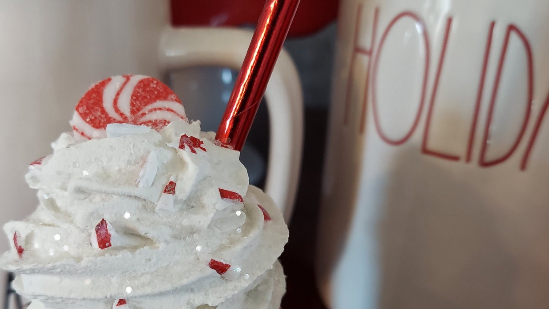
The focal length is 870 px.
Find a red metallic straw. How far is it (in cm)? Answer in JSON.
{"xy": [271, 32], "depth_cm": 19.5}
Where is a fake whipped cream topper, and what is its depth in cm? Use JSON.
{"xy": [148, 245], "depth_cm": 17.5}
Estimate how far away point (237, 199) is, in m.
0.178
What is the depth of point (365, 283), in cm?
25.3
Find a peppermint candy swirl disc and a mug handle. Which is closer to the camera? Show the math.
Peppermint candy swirl disc: at (126, 105), depth ≈ 19.0 cm
Mug handle: at (275, 98), depth ≈ 23.0 cm
Comparison: 19.0 < 23.0
Answer: peppermint candy swirl disc
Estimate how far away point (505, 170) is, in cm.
21.9
